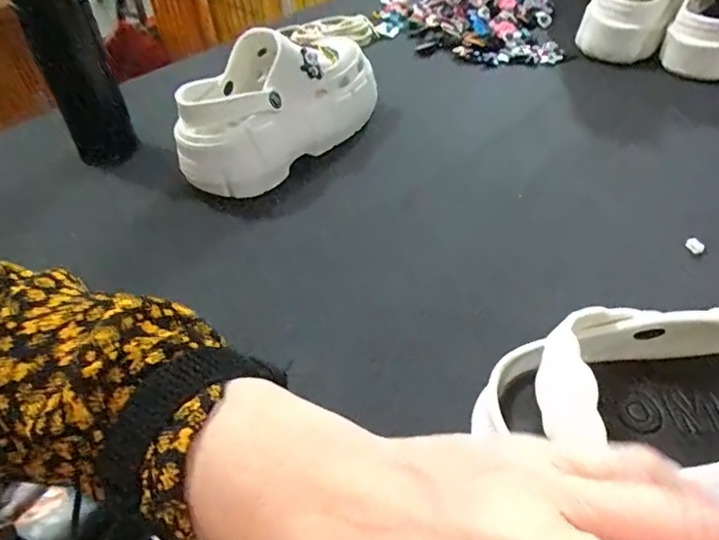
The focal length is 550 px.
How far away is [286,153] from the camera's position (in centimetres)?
56.2

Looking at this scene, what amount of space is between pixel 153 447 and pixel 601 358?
237 mm

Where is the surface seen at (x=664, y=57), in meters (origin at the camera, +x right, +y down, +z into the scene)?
(0.376, -0.261, 0.682)

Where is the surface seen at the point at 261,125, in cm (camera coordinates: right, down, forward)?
(-9.2, -13.5, 51.9)

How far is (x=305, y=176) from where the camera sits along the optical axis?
578 millimetres

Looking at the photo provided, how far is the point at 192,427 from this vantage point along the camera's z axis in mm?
177

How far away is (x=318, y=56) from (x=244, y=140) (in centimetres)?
12.0

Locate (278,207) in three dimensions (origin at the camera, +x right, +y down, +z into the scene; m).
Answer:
(-0.084, -0.065, 0.570)

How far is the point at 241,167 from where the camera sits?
546 millimetres

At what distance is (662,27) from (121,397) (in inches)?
29.86

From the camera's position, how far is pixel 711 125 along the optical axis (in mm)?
585

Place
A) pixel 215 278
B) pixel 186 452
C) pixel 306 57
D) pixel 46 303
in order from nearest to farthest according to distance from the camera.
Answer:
pixel 186 452, pixel 46 303, pixel 306 57, pixel 215 278

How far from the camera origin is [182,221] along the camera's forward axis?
0.57 metres

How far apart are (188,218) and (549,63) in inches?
19.47

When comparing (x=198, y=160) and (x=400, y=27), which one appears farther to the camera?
(x=400, y=27)

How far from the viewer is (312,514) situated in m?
0.15

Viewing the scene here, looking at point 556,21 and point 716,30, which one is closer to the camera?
point 716,30

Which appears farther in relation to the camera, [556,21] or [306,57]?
[556,21]

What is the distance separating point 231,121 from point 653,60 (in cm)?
55.1

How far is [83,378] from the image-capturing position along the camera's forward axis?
19.1cm

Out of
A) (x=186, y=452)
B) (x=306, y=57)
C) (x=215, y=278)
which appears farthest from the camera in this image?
(x=215, y=278)

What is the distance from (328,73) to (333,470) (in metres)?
0.48

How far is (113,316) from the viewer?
21.7cm
